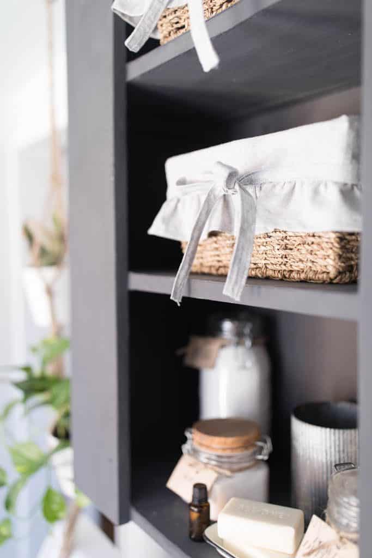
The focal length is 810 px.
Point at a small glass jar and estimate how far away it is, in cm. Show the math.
Location: (237, 372)
Endpoints: (237, 314), (237, 416)
Size in pixels = 416 - 314 = 102 px
Real size ≈ 15.4 cm
Depth = focal length * real size / size in pixels = 810 * 15.4 / 102 = 122.3 cm
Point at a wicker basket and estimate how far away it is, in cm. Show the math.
Location: (285, 256)
Endpoints: (183, 249), (357, 256)
Size in pixels = sqrt((357 - 183)^2 + (256 - 249)^2) = 174 px
Real size ≈ 19.8 cm
Depth = focal length * real size / size in pixels = 810 * 19.8 / 174 = 92.2 cm
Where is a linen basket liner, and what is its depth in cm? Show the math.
Location: (267, 207)
Endpoints: (150, 232), (359, 186)
Size in pixels = sqrt((359 - 150)^2 + (232 - 186)^2) = 214 px
Real size ≈ 24.1 cm
Depth = focal length * real size / size in pixels = 810 * 24.1 / 214 = 91.2 cm
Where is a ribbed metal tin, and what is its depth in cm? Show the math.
Location: (320, 450)
Endpoints: (305, 521), (333, 402)
Size in pixels = sqrt((333 - 305)^2 + (521 - 402)^2) = 122 px
Real size ≈ 15.8 cm
Depth = focal length * real size / size in pixels = 810 * 15.8 / 122 = 104.9 cm
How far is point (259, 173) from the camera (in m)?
0.933
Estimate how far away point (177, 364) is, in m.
1.339
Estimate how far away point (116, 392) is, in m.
1.093
